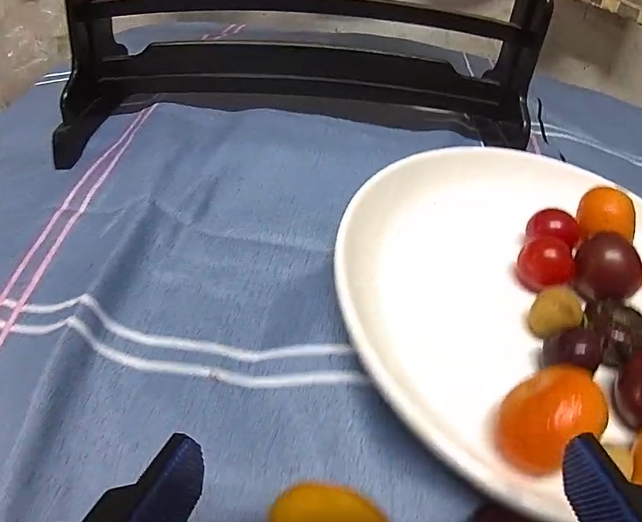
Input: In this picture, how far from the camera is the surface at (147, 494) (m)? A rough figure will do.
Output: 0.08 metres
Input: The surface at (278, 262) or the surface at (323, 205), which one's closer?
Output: the surface at (278, 262)
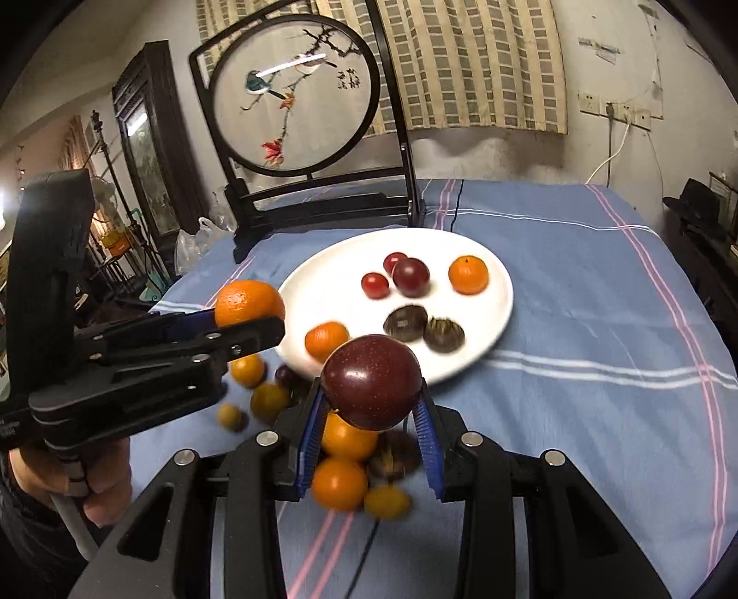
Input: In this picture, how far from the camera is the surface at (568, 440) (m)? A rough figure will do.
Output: 0.16 metres
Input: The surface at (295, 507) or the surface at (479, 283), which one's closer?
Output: the surface at (295, 507)
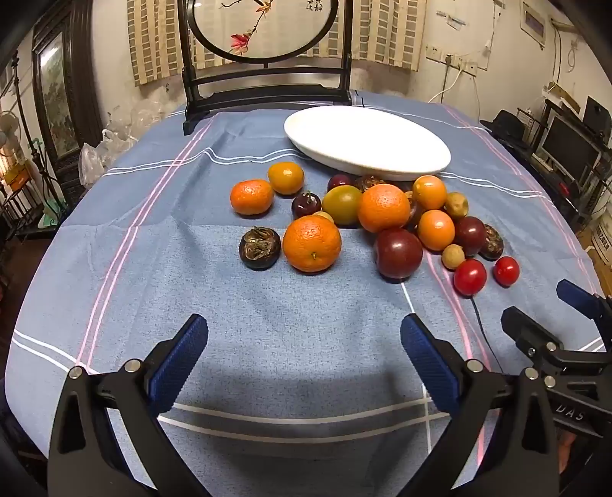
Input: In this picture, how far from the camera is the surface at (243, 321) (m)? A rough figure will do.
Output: 0.16 metres
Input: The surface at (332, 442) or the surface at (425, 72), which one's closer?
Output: the surface at (332, 442)
